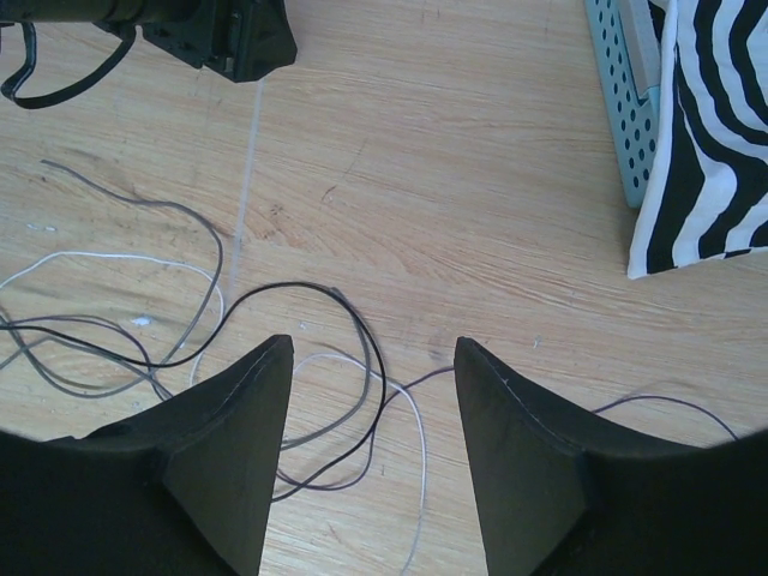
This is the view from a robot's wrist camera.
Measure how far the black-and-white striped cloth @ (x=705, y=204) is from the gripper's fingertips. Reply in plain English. The distance from the fingertips to the black-and-white striped cloth is 0.252 meters.
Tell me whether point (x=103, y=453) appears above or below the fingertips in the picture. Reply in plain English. In the picture, point (x=103, y=453) is below the fingertips.
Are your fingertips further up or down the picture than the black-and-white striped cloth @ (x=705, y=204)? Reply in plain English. In the picture, the fingertips appear further down.
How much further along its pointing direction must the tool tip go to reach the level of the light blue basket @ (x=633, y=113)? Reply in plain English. The forward distance from the fingertips along the gripper's pointing direction to the light blue basket is 0.224 meters.
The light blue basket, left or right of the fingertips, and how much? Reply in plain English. To line the gripper up with the light blue basket, it needs to move 0.178 meters right.
